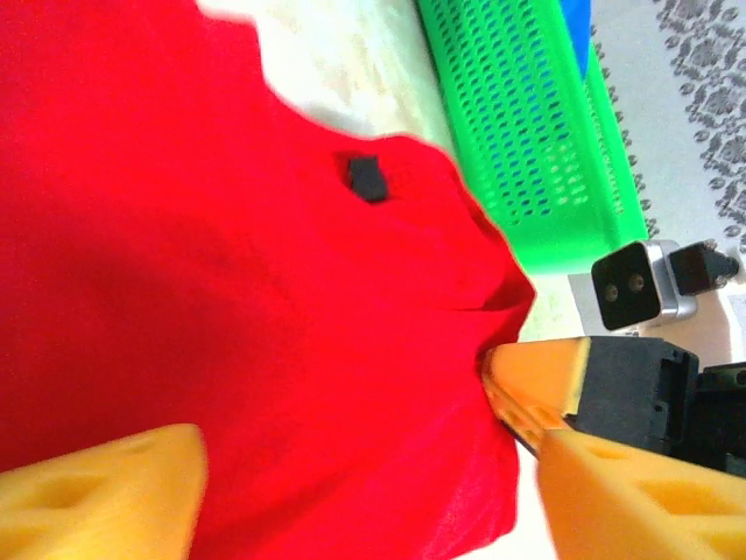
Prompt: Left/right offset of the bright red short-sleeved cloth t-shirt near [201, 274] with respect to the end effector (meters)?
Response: 0.049 to the left

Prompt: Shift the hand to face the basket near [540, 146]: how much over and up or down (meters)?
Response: 0.114 to the right, then 0.021 up

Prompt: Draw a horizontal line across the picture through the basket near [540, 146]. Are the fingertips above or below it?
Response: below

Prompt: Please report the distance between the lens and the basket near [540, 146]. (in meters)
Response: 0.305

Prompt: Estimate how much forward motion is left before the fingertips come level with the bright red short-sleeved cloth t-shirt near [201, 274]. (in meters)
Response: 0.052

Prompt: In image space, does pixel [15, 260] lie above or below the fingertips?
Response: above

